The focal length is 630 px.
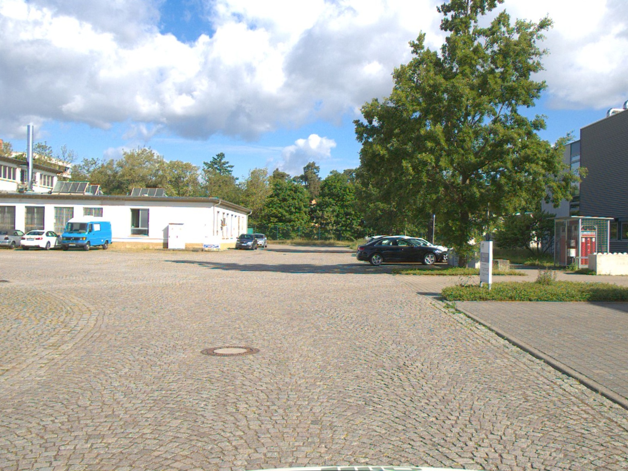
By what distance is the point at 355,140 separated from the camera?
1084 inches

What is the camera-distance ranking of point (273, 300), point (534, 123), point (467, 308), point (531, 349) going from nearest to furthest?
1. point (531, 349)
2. point (467, 308)
3. point (273, 300)
4. point (534, 123)

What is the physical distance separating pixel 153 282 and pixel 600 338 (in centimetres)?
1490

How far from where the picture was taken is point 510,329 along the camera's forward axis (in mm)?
10494

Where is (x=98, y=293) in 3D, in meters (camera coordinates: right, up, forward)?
(-5.90, -1.50, 17.63)

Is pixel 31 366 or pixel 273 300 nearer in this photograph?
pixel 31 366

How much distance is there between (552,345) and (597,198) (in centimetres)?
3529

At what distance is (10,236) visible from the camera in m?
48.3

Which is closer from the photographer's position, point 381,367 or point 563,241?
point 381,367

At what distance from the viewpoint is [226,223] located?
5809 cm

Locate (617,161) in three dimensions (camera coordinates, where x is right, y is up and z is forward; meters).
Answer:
(18.51, 4.27, 37.95)

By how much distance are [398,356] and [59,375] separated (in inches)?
161

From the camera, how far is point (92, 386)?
6665 millimetres

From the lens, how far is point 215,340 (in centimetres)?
961

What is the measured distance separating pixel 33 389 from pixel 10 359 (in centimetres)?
199

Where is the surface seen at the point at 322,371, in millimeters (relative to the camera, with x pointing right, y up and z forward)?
(96, -1504, 7352)

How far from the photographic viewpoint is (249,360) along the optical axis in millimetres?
7928

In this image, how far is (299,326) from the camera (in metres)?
11.0

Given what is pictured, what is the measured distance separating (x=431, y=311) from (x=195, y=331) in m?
5.12

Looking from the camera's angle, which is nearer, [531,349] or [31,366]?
[31,366]

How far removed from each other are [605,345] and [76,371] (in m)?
7.08

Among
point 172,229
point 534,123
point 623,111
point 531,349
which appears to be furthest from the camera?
point 172,229

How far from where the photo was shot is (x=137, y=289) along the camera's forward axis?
18.3 meters
